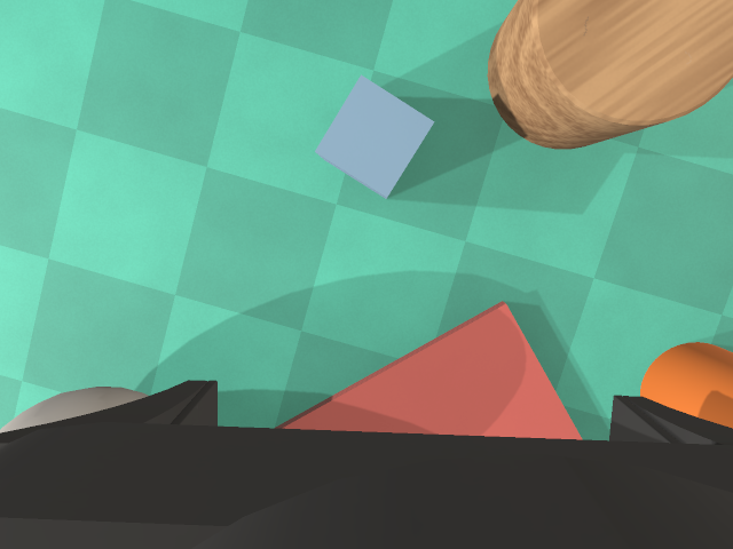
Q1. Give me the depth of the spot at pixel column 129, row 292.
A1. 214 mm.

Q2. Give me the depth of the block located at column 373, row 136.
A2. 174 mm.

Q3. Give me the depth of the cylinder located at column 607, row 65.
A3. 142 mm.

